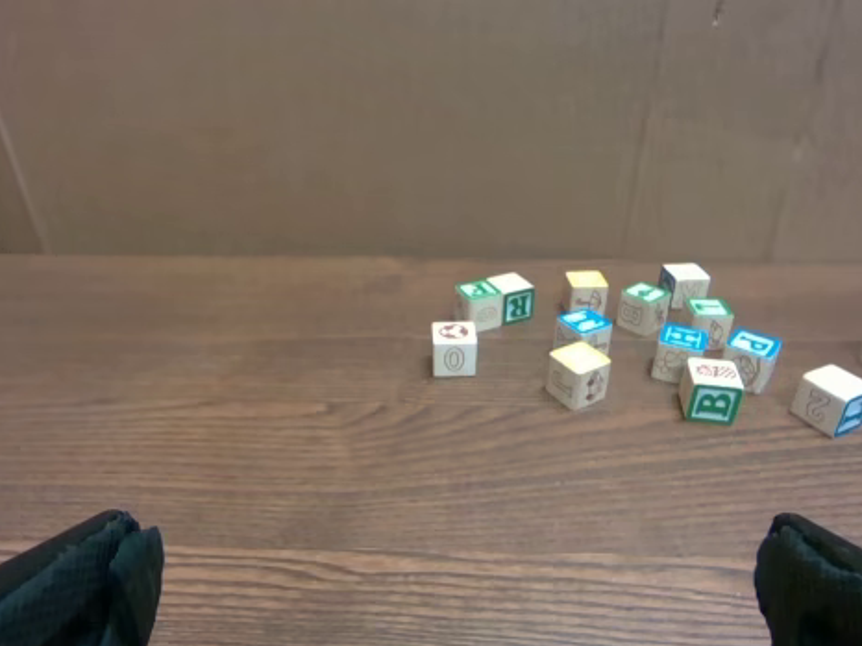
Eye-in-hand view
A cursor meant for the plain pale cube at (835, 395) was placed on the pale patterned cube at (454, 334) by mistake. Which direction, as seen in this photo, corrects it: left or right?
Answer:
right
Tapping the plain block at (642, 315) on its left side as the camera sees it: will that move the plain block at (642, 315) away from the pale patterned cube at (454, 334)?
Answer:
yes
Judging by the camera image, is 'the gripper is not to the right of the plain pale cube at (835, 395)' true or false?
Answer:
true
Is the plain block at (642, 315) closer to the image's right edge than to its left edge?
Answer:
yes
